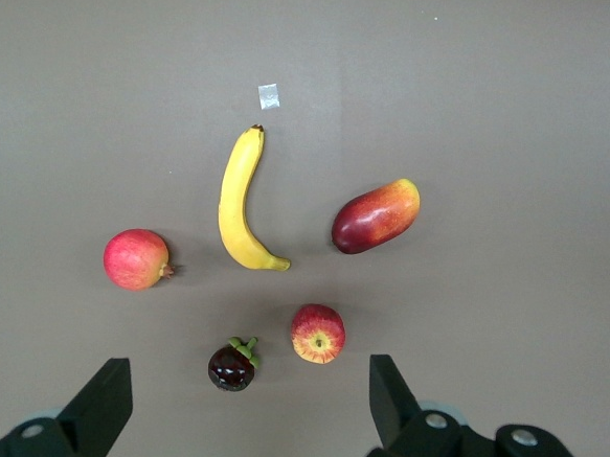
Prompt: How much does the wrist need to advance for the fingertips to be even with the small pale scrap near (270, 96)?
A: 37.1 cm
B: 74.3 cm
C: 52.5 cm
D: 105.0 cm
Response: A

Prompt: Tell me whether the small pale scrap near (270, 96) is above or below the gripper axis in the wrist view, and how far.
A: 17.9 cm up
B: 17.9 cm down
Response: A

